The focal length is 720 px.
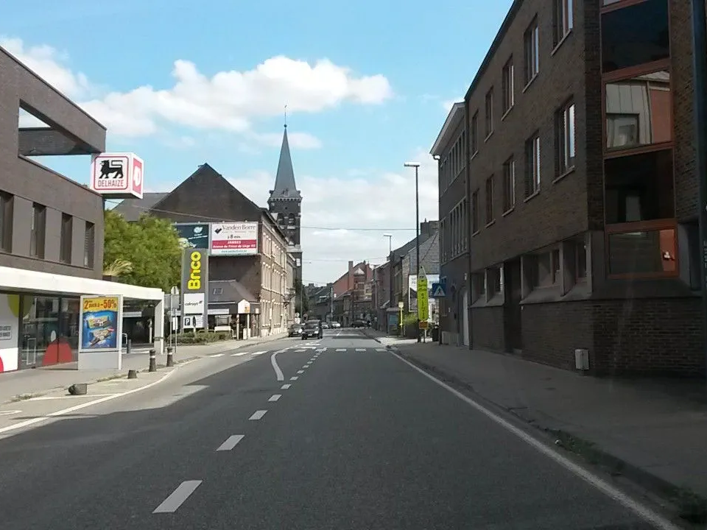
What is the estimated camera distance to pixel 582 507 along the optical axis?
5672 millimetres

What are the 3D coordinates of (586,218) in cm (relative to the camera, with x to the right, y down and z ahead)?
(494, -99, 1504)

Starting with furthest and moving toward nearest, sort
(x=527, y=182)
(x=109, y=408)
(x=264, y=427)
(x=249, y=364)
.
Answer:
(x=249, y=364)
(x=527, y=182)
(x=109, y=408)
(x=264, y=427)

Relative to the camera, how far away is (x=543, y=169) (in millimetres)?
18554

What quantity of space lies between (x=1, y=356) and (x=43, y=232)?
14.5 feet

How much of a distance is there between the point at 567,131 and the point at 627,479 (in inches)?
470

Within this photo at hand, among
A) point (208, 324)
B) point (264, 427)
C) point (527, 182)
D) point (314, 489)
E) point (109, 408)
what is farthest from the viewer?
point (208, 324)

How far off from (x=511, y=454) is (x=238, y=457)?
9.90ft

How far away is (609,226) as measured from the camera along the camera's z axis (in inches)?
585

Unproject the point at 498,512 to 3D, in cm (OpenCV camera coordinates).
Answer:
(113, 193, 556)

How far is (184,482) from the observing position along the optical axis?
6.84m

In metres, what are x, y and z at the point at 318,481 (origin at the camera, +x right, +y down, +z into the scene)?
(-0.32, 2.02, 6.73)

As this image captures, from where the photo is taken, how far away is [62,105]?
81.2 feet

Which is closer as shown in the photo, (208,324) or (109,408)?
(109,408)

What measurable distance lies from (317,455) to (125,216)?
39.0m

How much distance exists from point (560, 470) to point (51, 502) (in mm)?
4693

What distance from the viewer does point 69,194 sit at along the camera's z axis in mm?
25241

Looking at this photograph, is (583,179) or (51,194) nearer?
(583,179)

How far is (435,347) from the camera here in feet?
112

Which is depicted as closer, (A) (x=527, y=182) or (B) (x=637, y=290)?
(B) (x=637, y=290)

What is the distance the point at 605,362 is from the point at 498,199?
36.8 ft

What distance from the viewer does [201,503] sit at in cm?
606

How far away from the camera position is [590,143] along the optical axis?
15.1 metres
